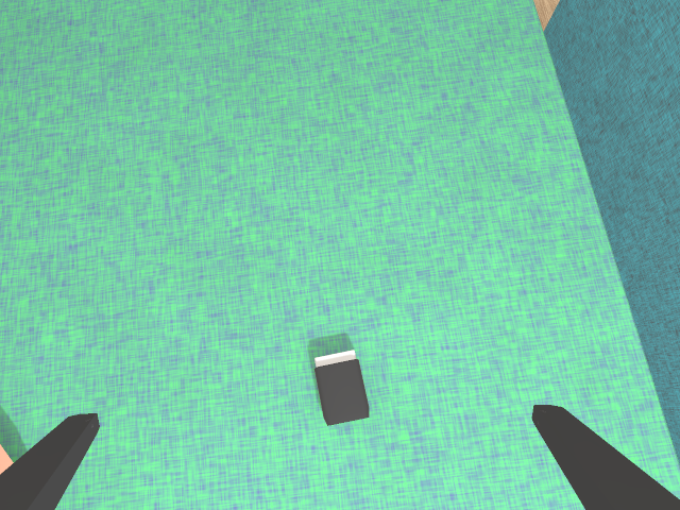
1. Say the depth of point (286, 244). Answer in a sentence.
The image puts point (286, 244) at a depth of 0.394 m.
2. distance from point (5, 273) to the plug near (341, 388)? Answer in a sentence.
Point (5, 273) and the plug near (341, 388) sit about 0.291 m from each other.
3. Is point (337, 206) more distant from the camera than 0.61 m? (Y/N)
N.
